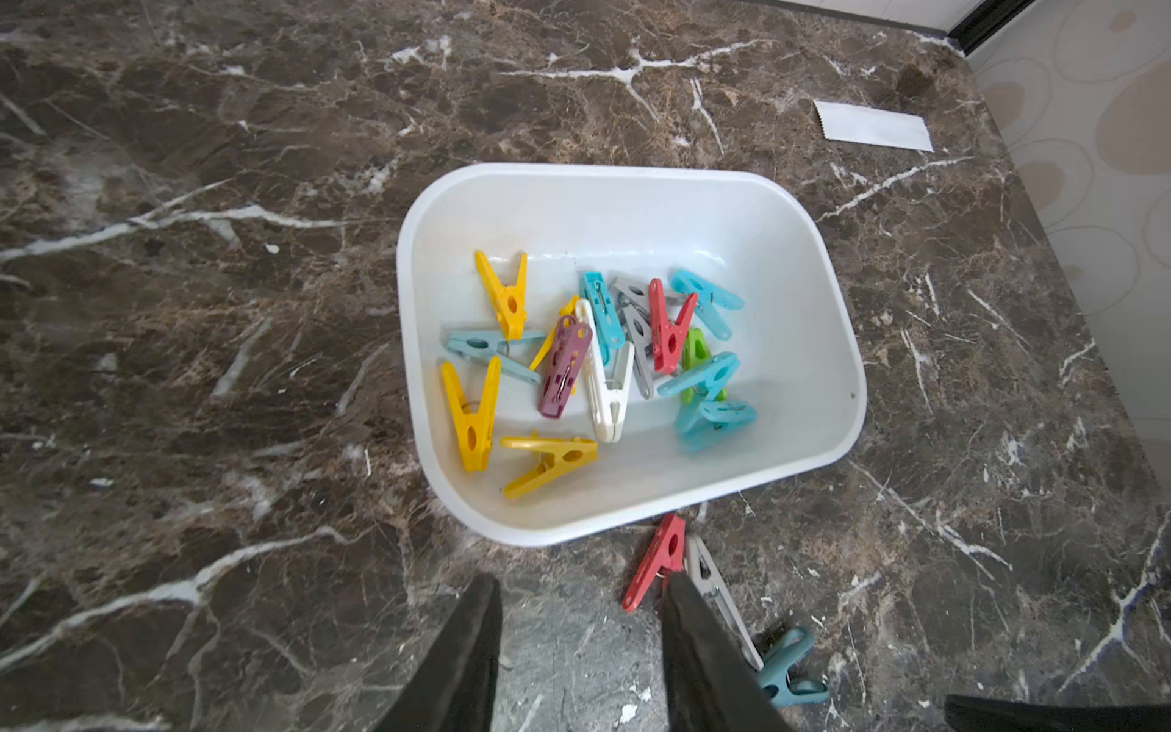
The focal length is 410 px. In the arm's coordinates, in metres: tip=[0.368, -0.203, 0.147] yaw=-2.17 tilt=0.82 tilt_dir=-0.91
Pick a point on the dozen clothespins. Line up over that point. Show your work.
Dozen clothespins: pixel (608, 355)
Spot straight below the gripper: (502, 545)
Offset right in the picture ≈ 0.054 m
Offset up in the picture ≈ 0.098 m
Picture right, in the arm's axes = (cos(yaw), sin(yaw)) = (cos(-2.17), sin(-2.17)) = (-0.564, -0.826)
Picture up, in the arm's axes = (-sin(yaw), cos(yaw)) = (0.826, -0.564)
Move = offset right × picture right + offset up × picture up = 0.054 × (-0.564, -0.826) + 0.098 × (0.826, -0.564) = (0.050, -0.100) m
Target = tip + move = (0.368, -0.203) + (0.050, -0.100) = (0.418, -0.303) m
Length of the move = √(0.050² + (-0.100)²) = 0.112 m
Lined up before moving (within 0.02 m)? 0.112 ≥ 0.02, so no
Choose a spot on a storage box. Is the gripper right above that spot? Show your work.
Storage box: pixel (632, 202)
Spot straight below the gripper: (502, 545)
Offset right in the picture ≈ 0.060 m
Offset up in the picture ≈ 0.175 m
Picture right, in the arm's axes = (cos(yaw), sin(yaw)) = (cos(-2.17), sin(-2.17)) = (-0.564, -0.826)
Picture up, in the arm's axes = (-sin(yaw), cos(yaw)) = (0.826, -0.564)
Move = offset right × picture right + offset up × picture up = 0.060 × (-0.564, -0.826) + 0.175 × (0.826, -0.564) = (0.111, -0.148) m
Target = tip + move = (0.368, -0.203) + (0.111, -0.148) = (0.479, -0.351) m
Length of the move = √(0.111² + (-0.148)²) = 0.185 m
Lined up (within 0.02 m)? 0.185 ≥ 0.02, so no
